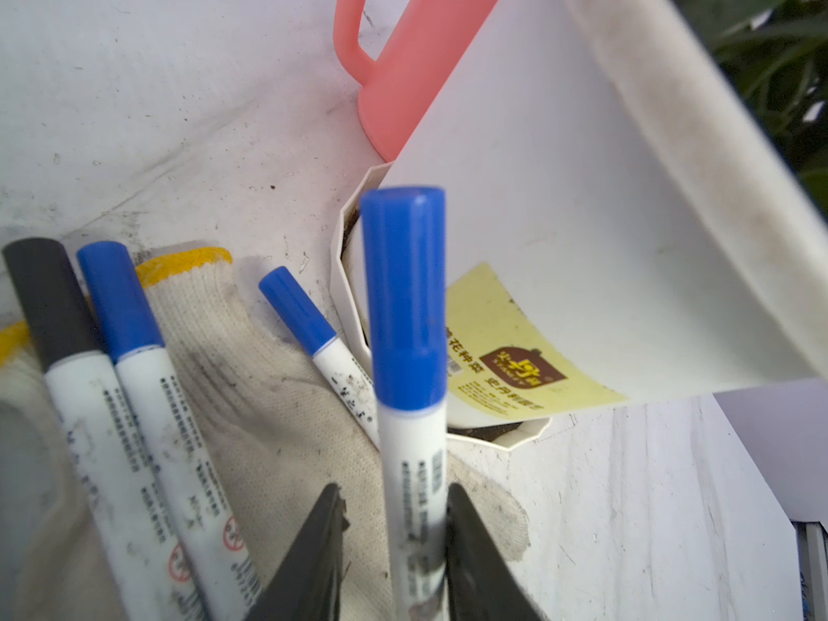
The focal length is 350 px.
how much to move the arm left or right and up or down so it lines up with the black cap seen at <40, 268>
Left 97 millimeters, up 53 millimeters
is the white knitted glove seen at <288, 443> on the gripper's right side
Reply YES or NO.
NO
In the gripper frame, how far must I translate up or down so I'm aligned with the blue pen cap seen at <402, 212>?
Up 77 millimeters
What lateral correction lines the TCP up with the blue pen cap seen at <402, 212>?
Right 1 millimeter
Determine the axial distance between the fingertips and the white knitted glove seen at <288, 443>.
33 millimeters
